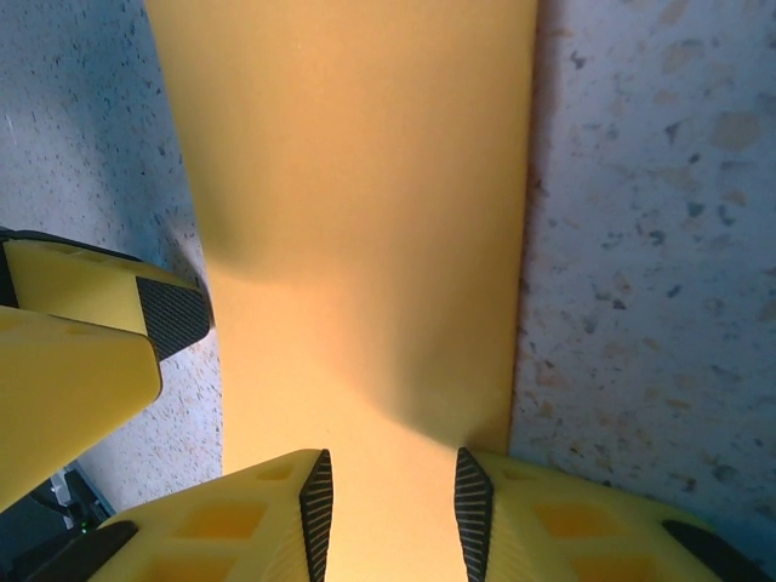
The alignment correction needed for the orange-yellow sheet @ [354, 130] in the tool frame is 0.3 inches to the left and 2.4 inches up.
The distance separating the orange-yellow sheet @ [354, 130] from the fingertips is 2.6 inches.
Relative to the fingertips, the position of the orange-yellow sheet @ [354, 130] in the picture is higher.
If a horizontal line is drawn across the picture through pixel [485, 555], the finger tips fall above it.
